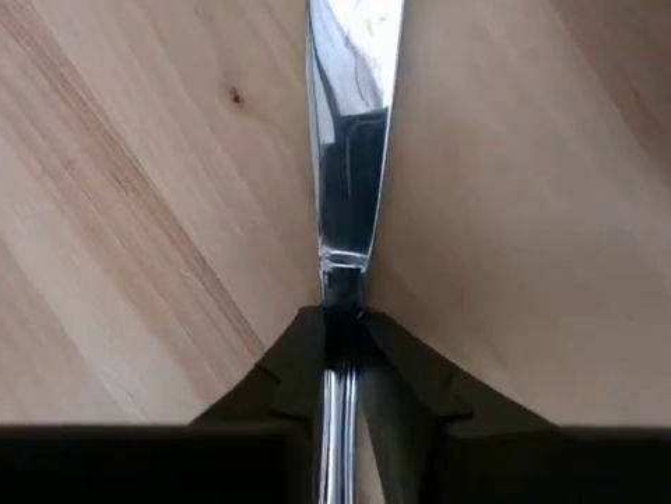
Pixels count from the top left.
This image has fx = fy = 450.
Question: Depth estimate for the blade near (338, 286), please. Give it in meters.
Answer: about 0.082 m

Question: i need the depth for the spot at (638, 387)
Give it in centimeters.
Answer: about 8.4 cm

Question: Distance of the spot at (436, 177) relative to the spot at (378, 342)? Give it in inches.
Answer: about 1.2 in

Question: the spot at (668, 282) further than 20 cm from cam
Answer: no

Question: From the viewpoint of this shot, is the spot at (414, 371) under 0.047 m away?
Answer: no

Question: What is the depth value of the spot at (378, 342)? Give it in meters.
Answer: about 0.080 m

